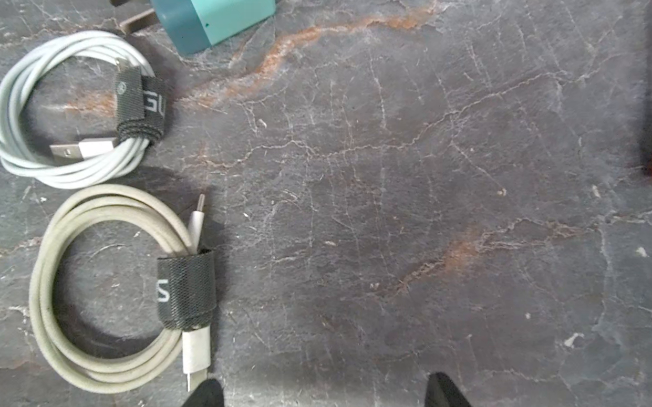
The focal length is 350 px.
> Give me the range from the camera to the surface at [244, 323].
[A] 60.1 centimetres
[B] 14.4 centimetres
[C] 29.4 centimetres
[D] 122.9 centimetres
B
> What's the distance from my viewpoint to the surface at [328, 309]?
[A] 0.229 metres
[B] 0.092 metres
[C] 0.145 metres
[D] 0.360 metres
C
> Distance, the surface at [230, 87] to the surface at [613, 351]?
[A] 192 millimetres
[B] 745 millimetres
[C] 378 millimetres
A
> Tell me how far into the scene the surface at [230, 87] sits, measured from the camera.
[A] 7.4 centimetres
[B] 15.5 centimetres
B
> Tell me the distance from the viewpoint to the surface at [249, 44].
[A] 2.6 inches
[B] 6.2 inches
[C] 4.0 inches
B
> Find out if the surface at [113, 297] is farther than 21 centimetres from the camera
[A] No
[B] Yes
A
